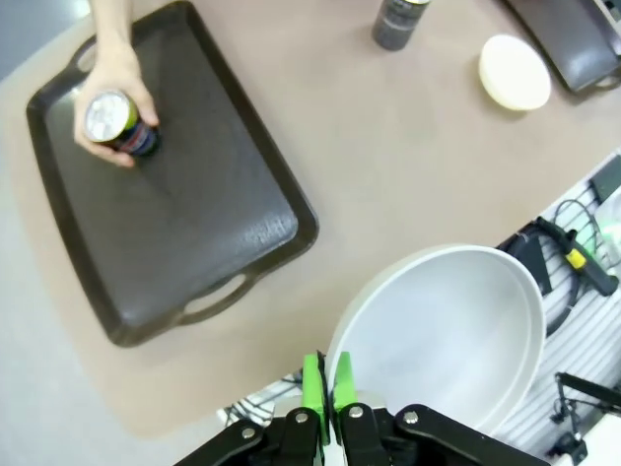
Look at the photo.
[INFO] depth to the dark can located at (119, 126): 30.4 centimeters
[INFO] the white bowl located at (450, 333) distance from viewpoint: 16.4 centimeters
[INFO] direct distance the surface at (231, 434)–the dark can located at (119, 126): 31.4 centimeters
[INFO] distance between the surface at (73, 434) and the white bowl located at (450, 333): 59.1 centimeters
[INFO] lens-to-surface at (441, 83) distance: 46.4 centimeters
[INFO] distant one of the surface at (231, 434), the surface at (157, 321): the surface at (157, 321)
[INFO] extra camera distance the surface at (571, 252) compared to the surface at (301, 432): 46.3 centimeters
